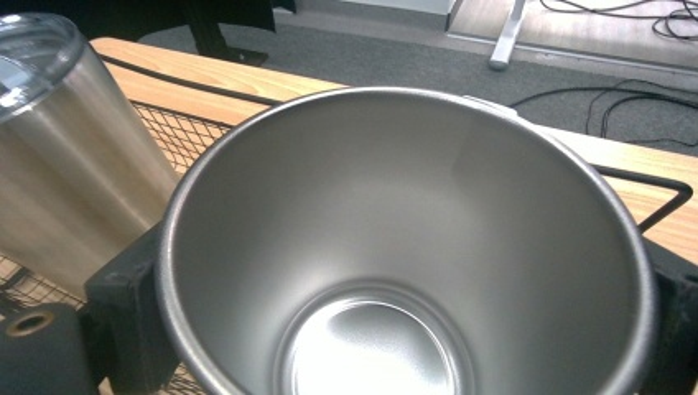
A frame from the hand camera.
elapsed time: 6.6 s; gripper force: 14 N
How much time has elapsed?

6.6 s

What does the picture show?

A close view into a shiny metal cup between dark gripper jaws, with a metal tumbler in a wire basket on a wooden table and cables on the floor behind.

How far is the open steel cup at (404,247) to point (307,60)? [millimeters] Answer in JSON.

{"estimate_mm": 1577}

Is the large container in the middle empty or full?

Empty

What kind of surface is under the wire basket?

A light wooden tabletop

